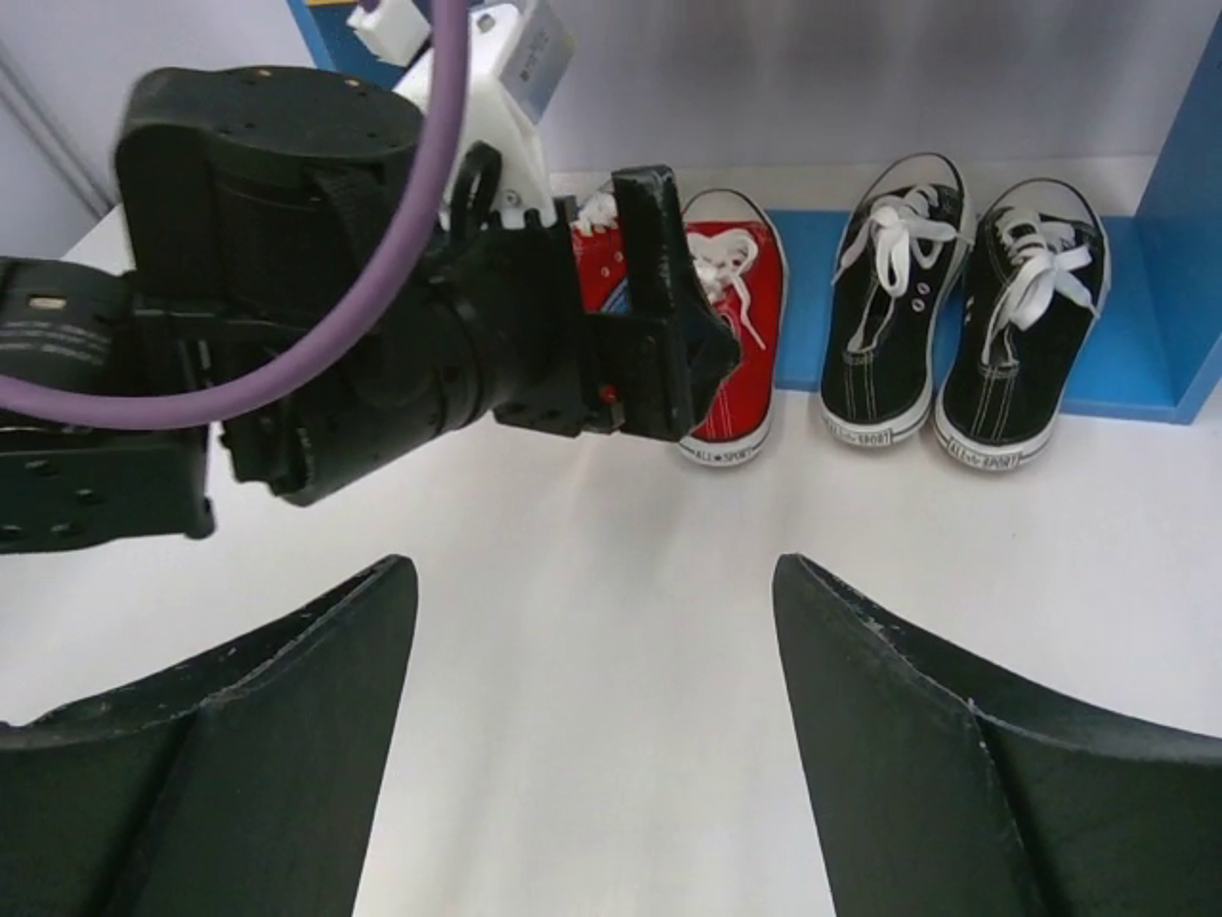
(1) Judging by the image, how wide do you think the black shoe at pixel (1041, 262) is? Tell me briefly.
Solution: 69 mm or so.
